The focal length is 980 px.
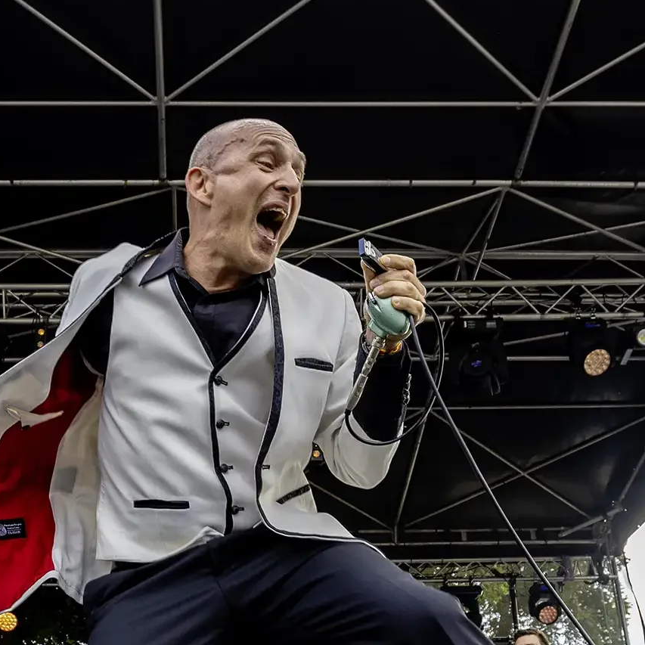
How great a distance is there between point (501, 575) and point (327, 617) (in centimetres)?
1114

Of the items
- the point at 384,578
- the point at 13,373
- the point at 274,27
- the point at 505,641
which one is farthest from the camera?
the point at 505,641

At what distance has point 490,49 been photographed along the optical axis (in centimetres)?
613

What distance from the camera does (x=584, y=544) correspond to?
38.9 ft

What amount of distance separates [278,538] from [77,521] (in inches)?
18.8

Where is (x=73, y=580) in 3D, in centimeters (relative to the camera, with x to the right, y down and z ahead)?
(-48, 50, 190)

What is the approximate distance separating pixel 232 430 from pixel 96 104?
4.98 meters

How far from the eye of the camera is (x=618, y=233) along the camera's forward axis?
796cm

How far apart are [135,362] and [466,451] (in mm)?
689

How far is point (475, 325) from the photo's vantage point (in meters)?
7.90

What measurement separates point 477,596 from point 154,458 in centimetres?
1079

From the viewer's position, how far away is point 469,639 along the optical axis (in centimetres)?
148

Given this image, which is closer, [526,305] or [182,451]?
[182,451]

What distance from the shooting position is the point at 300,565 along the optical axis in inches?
65.6

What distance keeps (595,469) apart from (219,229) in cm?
955

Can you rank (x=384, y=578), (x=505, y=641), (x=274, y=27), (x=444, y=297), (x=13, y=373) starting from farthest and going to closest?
(x=505, y=641), (x=444, y=297), (x=274, y=27), (x=13, y=373), (x=384, y=578)

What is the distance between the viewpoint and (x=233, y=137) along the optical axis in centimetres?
208

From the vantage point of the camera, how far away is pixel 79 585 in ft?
6.21

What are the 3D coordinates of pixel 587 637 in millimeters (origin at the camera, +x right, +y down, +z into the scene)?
(587, 698, 2165)

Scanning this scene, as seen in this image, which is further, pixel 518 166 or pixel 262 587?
pixel 518 166

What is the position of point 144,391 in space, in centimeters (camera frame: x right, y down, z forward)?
(-34, 13, 187)

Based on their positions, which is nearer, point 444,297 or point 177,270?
point 177,270

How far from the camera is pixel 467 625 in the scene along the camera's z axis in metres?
1.51
